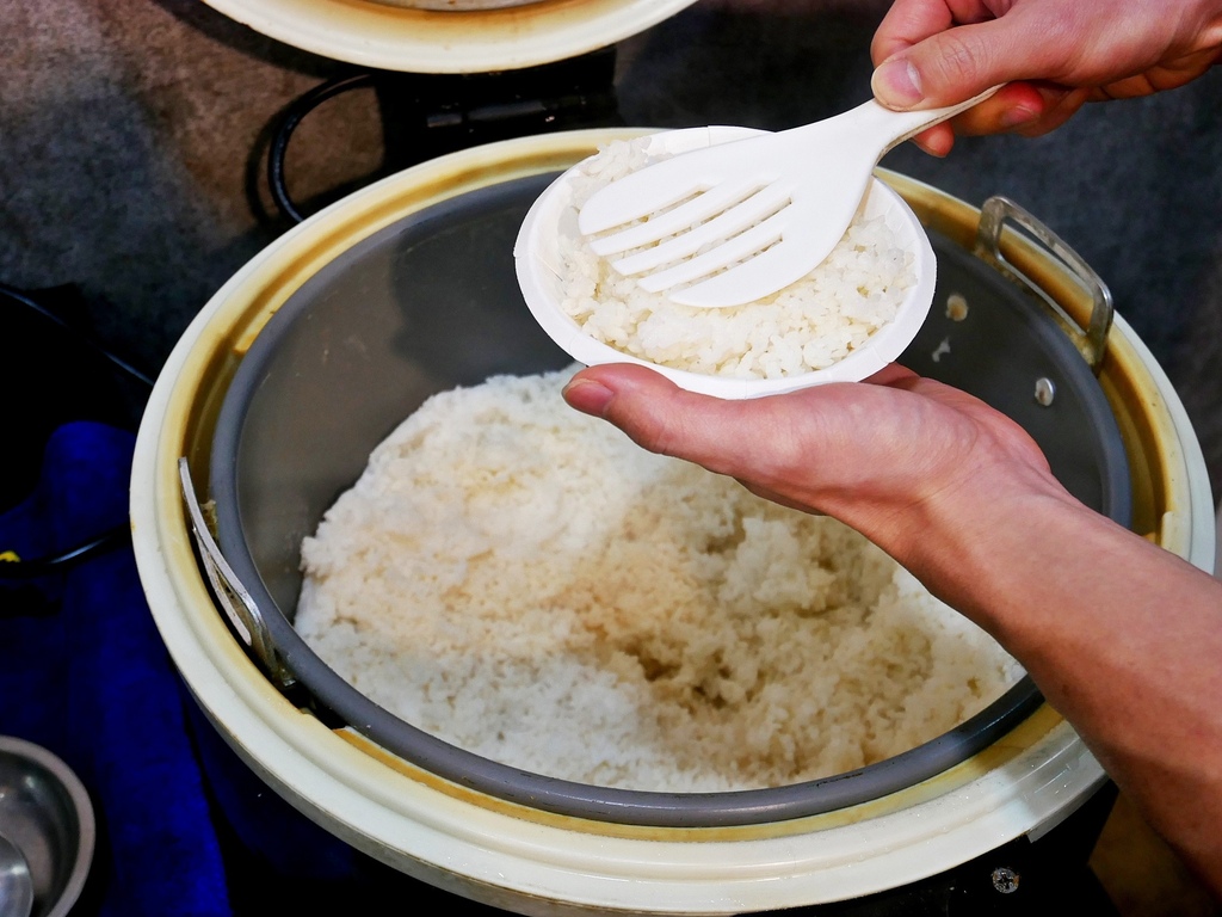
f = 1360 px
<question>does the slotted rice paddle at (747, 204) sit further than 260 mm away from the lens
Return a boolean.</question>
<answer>true</answer>
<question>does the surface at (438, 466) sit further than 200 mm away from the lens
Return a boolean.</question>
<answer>true</answer>
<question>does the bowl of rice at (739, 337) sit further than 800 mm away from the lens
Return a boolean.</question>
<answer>false</answer>
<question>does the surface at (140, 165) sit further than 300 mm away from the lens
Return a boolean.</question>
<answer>true</answer>
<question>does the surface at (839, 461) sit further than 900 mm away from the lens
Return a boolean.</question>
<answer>false</answer>
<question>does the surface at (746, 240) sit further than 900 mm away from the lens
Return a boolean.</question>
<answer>false</answer>
